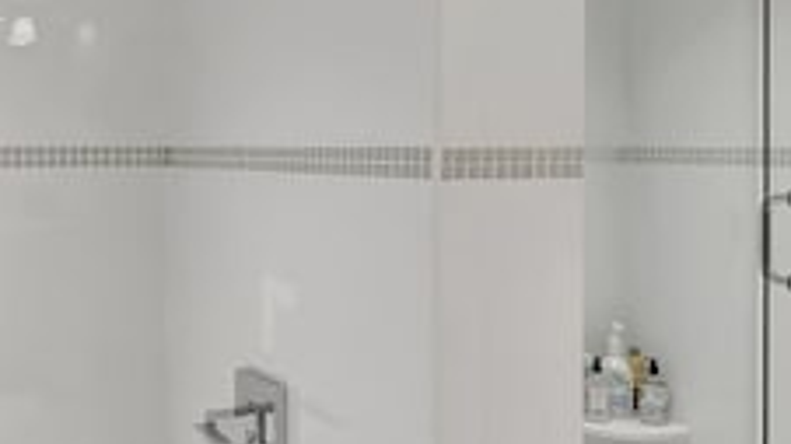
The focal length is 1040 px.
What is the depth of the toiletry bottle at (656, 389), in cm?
201.2
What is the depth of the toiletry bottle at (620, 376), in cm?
196.1
